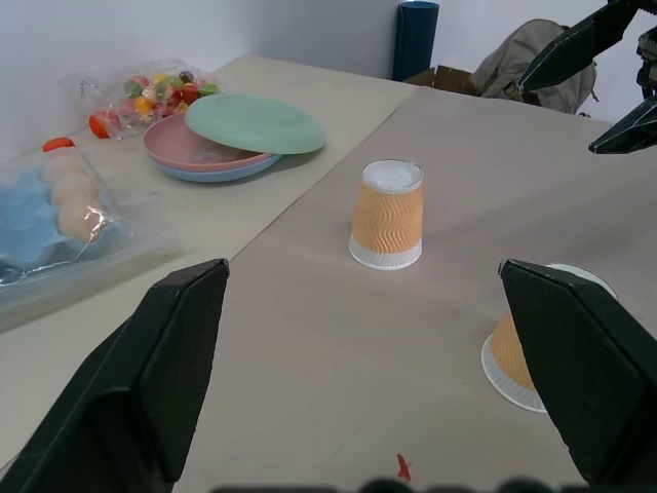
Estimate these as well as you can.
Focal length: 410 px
Between pixel x=519, y=209 and pixel x=93, y=268, what's closest to the camera? Comparing pixel x=519, y=209 and pixel x=93, y=268, the smaller distance from the camera belongs to pixel x=93, y=268.
Report the point-to-point distance between pixel x=379, y=286 and pixel x=175, y=115. Round it. The distance separating pixel x=379, y=286 and pixel x=175, y=115 is roughly 40 cm.
Pixel x=581, y=382 and pixel x=379, y=286: which is further from the camera? Ranking pixel x=581, y=382 and pixel x=379, y=286 by depth, the farther comes out as pixel x=379, y=286.
camera distance: pixel x=184, y=163 less than pixel x=175, y=115? Write 1 for yes and 0 for no. 1
Estimate depth: pixel x=468, y=394. Round it. Pixel x=468, y=394 appears at a camera distance of 28 cm.
Distance from pixel x=93, y=268 to pixel x=519, y=209? Round it. Pixel x=93, y=268 lies at a distance from pixel x=519, y=209 of about 44 cm.
